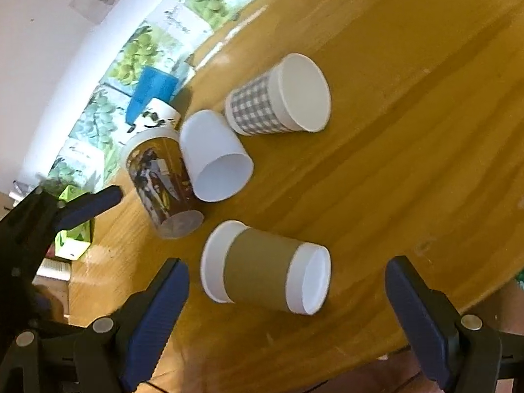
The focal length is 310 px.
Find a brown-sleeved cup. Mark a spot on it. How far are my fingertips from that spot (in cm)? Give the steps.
Where the fingertips would meet: pixel (290, 263), depth ~ 12.9 cm
Brown-sleeved cup: pixel (265, 269), depth ~ 20.3 cm
Ahead = object depth - fingertip depth = 20.3 - 12.9 = 7.4 cm
Right of the fingertips ~ -1.6 cm
Down from the fingertips ~ 2.6 cm
Straight-line distance = sqrt(ahead**2 + right**2 + down**2) = sqrt(7.4**2 + (-1.6)**2 + 2.6**2) = 8.0 cm
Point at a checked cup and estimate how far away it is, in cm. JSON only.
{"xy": [278, 99], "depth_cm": 23.9}
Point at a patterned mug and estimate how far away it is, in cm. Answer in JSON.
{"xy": [157, 120], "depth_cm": 38.8}
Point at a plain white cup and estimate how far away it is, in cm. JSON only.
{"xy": [214, 164], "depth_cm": 27.6}
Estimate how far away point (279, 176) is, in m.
0.293
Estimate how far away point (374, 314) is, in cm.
20.5
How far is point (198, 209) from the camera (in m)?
0.314
